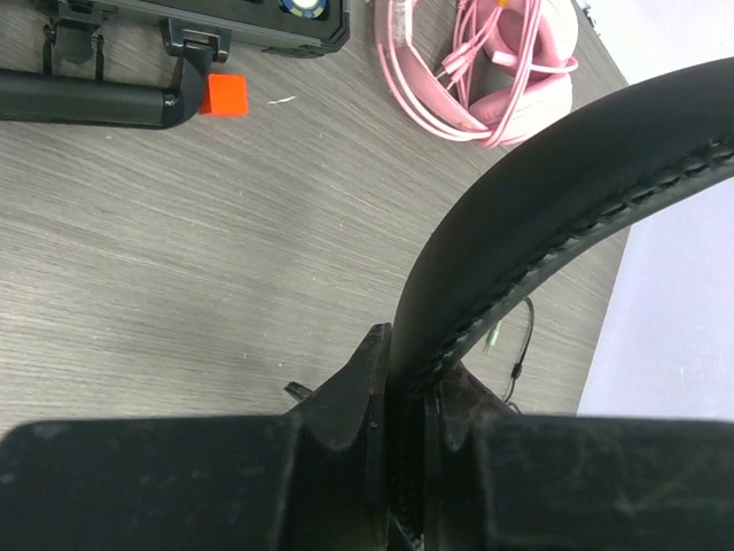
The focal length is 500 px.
In standard image pixel coordinates, would the check x(the pink headphones) > x(the small orange cube seen at (x=225, y=100)) pass?
yes

Would turning the camera to the right make the pink headphones drift toward the edge of the frame?
no

A crop window starts centred on the image; to move it farther from the small orange cube seen at (x=225, y=100), should it slide left or right?
right

